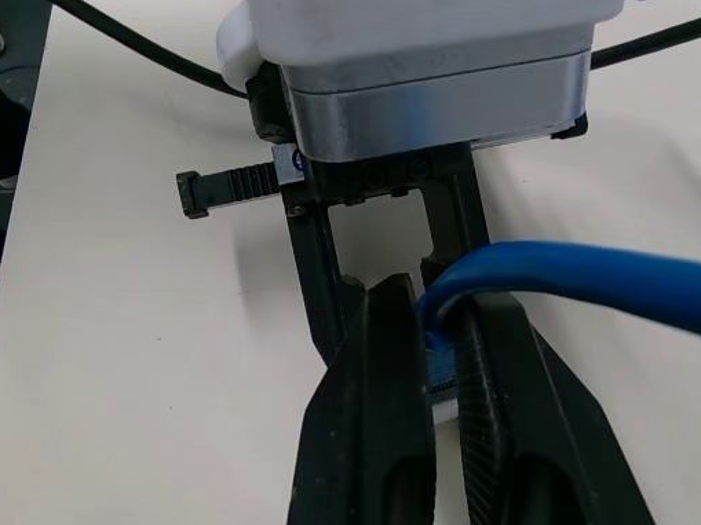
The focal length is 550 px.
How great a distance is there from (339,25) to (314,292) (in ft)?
0.240

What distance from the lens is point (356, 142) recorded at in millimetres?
84

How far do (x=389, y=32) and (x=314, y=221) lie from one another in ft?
0.206

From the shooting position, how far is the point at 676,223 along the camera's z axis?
0.597 ft

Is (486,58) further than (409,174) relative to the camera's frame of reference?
No

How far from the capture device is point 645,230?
182 mm

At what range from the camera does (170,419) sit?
0.523 feet

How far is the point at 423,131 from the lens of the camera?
0.277 ft

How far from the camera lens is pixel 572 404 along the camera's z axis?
6.5cm

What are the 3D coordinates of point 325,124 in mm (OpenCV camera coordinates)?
(-4, -21, 83)

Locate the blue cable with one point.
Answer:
(630,285)

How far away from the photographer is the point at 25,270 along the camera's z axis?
18.6cm

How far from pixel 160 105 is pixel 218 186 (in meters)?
0.097

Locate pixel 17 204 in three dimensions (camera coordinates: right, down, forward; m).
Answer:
(-0.120, -0.021, 0.199)

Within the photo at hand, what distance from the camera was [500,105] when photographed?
8.4 cm

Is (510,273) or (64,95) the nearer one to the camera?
(510,273)

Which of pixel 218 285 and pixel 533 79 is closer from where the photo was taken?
pixel 533 79
